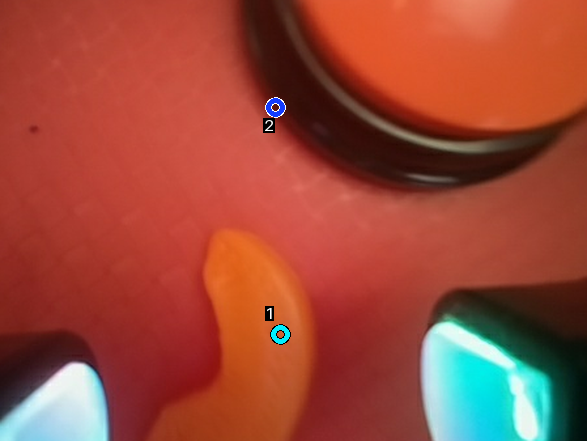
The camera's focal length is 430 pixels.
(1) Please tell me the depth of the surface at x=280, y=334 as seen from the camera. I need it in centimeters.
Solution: About 9.0 cm.
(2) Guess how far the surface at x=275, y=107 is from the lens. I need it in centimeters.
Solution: Maybe 10.2 cm.
